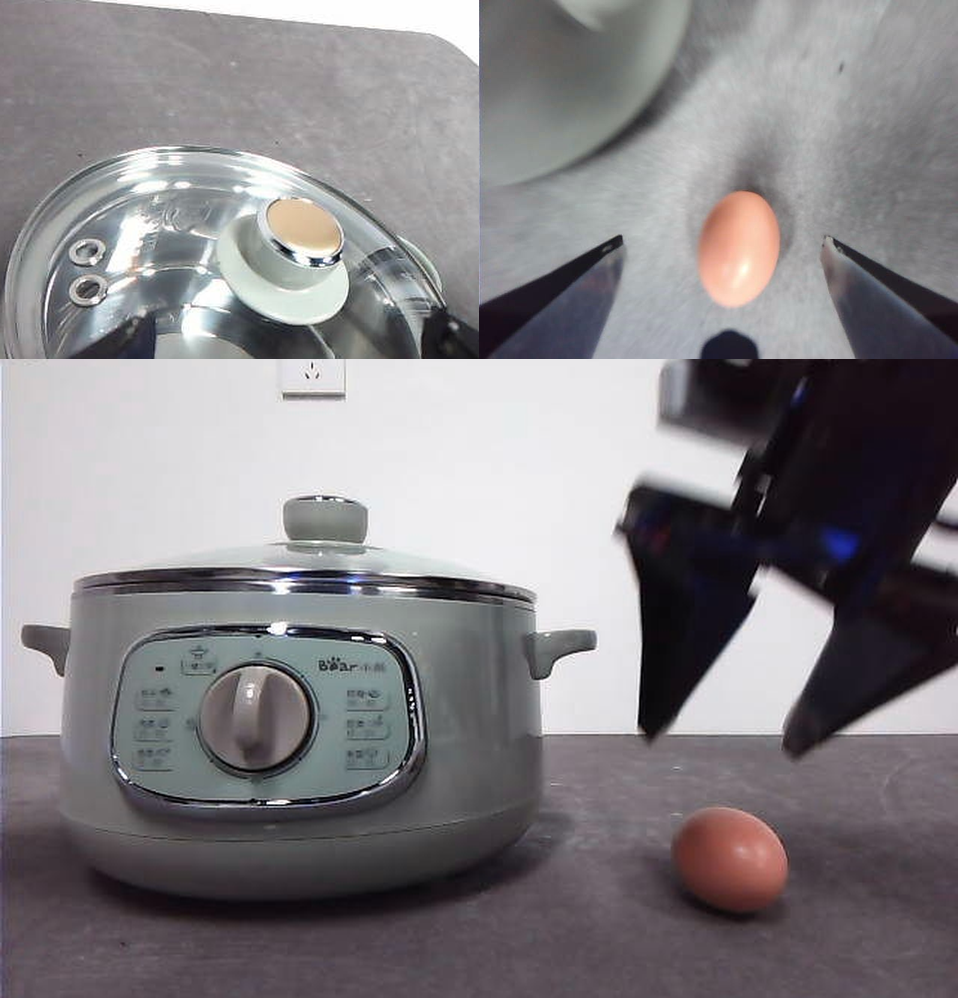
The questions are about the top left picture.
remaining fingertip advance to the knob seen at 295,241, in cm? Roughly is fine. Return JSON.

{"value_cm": 12}

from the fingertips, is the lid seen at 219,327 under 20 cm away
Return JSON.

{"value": false}

